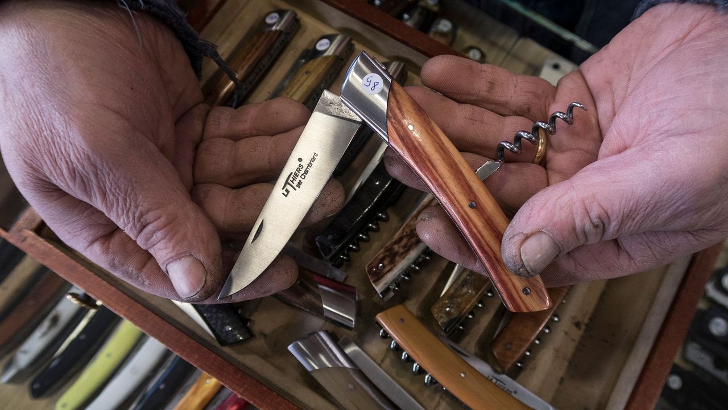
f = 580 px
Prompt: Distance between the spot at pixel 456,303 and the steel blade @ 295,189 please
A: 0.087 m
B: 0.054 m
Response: A

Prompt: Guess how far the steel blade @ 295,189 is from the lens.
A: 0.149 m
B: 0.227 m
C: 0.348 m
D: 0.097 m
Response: B

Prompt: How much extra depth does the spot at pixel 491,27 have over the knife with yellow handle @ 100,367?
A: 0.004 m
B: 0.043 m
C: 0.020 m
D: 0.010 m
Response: B

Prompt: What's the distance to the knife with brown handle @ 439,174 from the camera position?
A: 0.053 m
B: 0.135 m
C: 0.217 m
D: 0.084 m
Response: C

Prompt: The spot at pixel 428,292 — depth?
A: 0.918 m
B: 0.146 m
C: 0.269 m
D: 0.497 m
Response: C

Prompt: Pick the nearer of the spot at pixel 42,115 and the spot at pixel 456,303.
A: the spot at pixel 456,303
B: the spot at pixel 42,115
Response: B

